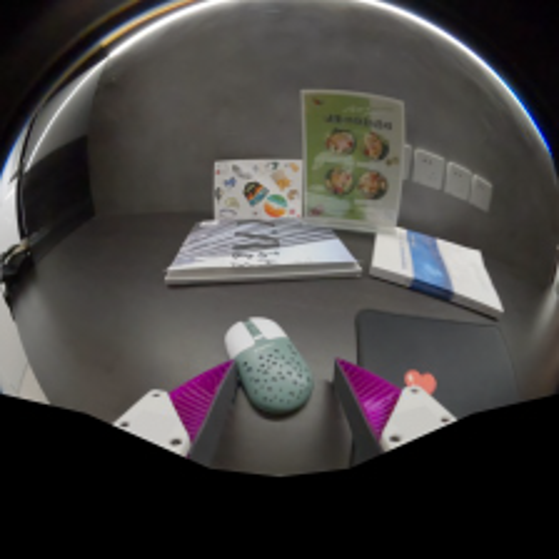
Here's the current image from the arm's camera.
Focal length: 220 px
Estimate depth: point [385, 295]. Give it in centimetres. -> approx. 29.9 cm
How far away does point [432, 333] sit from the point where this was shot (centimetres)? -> approx. 23.0 cm
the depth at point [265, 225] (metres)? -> approx. 0.462 m
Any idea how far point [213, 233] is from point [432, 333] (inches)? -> approx. 16.8 in
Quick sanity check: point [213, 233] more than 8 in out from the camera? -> yes
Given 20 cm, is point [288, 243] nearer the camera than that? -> no
